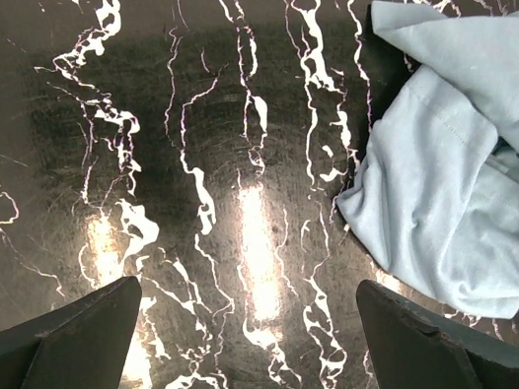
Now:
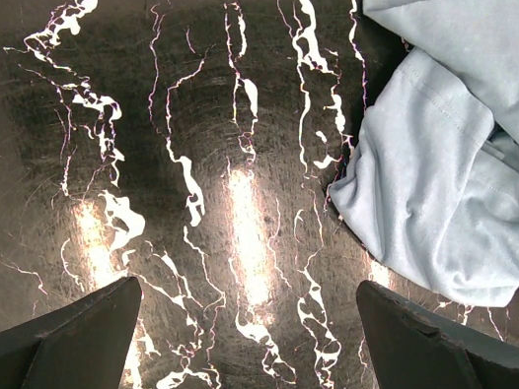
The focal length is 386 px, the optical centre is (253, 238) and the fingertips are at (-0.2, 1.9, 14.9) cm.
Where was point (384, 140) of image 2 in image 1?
[391, 152]
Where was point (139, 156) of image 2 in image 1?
[155, 167]
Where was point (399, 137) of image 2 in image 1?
[405, 149]
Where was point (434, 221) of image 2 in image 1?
[439, 231]
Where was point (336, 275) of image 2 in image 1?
[342, 284]
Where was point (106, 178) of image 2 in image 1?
[123, 187]
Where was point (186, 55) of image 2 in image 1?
[201, 74]
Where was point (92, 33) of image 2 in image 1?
[115, 54]
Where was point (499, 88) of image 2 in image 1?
[505, 104]
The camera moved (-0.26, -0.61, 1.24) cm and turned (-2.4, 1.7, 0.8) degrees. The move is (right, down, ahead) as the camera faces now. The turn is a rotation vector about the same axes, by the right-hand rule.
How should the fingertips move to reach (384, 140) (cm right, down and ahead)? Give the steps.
Match in image 1: (391, 152)
Lens distortion: small
Without the rotation = (391, 152) rotated by (2.4, -1.7, -0.8) degrees = (378, 134)
Shift in x = 378 - 384 = -6 px, too small to triangulate
Depth ≈ 29.3 cm
Right of the camera = (x - centre x) · depth / focal length = (384 - 253) · 29.3 / 386 = 9.9 cm
Down from the camera = (y - centre y) · depth / focal length = (140 - 238) · 29.3 / 386 = -7.4 cm
Offset = (right, down, depth) - fingertips = (9.9, -7.4, 29.3) - (-0.2, 1.9, 14.9) = (10.1, -9.3, 14.4) cm
Would closing now pinch that exact spot? no
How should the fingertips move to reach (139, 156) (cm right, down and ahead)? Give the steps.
Match in image 1: (155, 167)
Lens distortion: small
Without the rotation = (155, 167) rotated by (2.4, -1.7, -0.8) degrees = (141, 151)
Shift in y = 151 - 156 = -5 px, too small to triangulate
Depth ≈ 27.3 cm
Right of the camera = (x - centre x) · depth / focal length = (139 - 253) · 27.3 / 386 = -8.1 cm
Down from the camera = (y - centre y) · depth / focal length = (156 - 238) · 27.3 / 386 = -5.8 cm
Offset = (right, down, depth) - fingertips = (-8.1, -5.8, 27.3) - (-0.2, 1.9, 14.9) = (-7.9, -7.7, 12.4) cm
Would closing now pinch that exact spot? no
